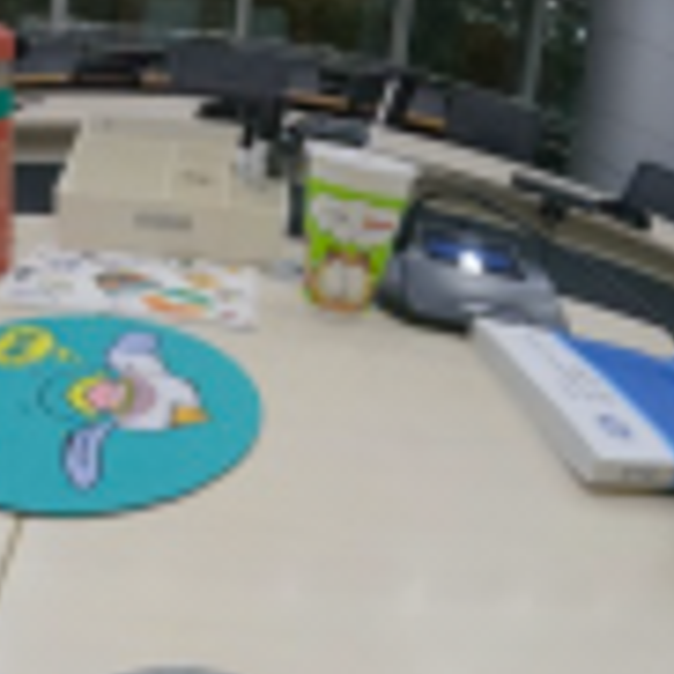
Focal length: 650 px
Of the two, the surface at (62,411) and the surface at (388,574), the one nearest the camera is the surface at (388,574).
The camera is separated from the surface at (655,99) by 342 cm.
The surface at (603,536) and the surface at (655,99) are 397 cm apart.
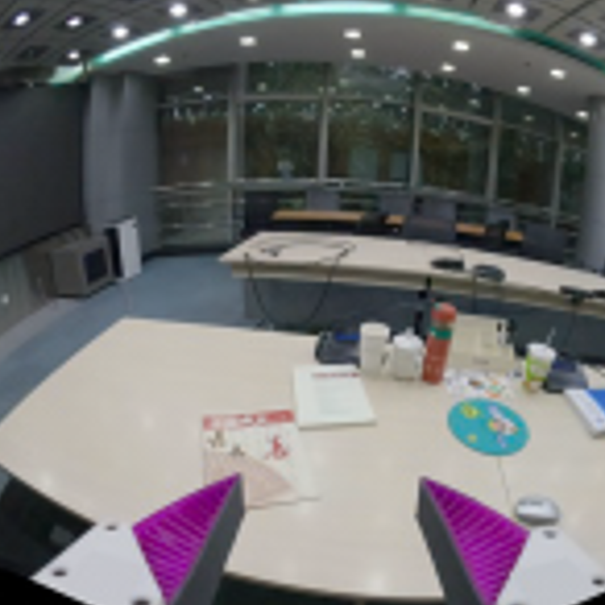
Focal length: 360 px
Of the two, the surface at (271,271) and the surface at (263,89), the one nearest the camera is the surface at (271,271).
The camera is separated from the surface at (375,308) by 245 cm.
The surface at (495,254) and the surface at (263,89) are 423 cm apart.
